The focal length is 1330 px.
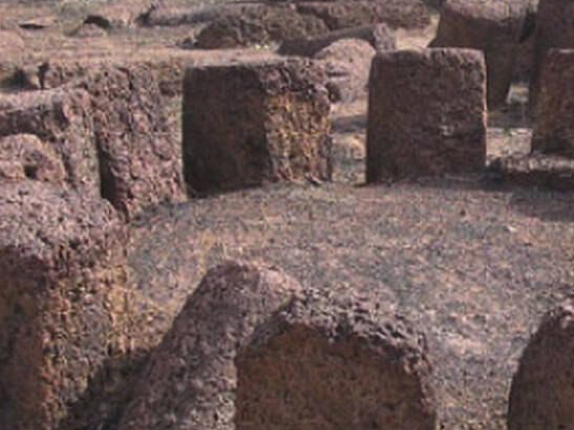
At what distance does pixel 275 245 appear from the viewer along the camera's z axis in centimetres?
623

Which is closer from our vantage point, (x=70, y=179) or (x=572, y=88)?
(x=70, y=179)

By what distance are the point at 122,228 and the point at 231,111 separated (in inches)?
90.1

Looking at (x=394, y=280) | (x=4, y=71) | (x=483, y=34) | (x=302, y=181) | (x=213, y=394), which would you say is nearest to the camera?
(x=213, y=394)

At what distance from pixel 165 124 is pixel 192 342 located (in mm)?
2589

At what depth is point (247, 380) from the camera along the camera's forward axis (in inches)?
161

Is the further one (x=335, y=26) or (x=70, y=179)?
(x=335, y=26)

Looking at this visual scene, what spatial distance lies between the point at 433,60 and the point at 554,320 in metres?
3.54

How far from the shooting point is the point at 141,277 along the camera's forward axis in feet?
19.4

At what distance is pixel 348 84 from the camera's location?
10.4 m

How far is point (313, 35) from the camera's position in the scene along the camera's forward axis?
13441mm

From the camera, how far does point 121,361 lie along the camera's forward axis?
188 inches

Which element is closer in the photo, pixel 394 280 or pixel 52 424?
pixel 52 424

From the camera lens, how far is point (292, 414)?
406 centimetres

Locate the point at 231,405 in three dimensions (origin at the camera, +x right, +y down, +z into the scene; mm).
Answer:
(-182, 629, 4458)

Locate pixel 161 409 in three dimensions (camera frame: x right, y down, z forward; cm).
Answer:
(-41, 63, 443)

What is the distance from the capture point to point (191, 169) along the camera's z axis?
7192 millimetres

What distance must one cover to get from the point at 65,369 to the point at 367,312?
3.89 feet

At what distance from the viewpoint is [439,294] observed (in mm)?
5650

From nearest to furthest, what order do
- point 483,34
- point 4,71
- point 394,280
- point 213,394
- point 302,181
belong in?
point 213,394, point 394,280, point 302,181, point 483,34, point 4,71

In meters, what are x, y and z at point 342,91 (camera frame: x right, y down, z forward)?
(0.43, -0.96, 10.34)

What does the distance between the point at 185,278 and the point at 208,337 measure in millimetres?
1412

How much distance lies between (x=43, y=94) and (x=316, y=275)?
5.07ft
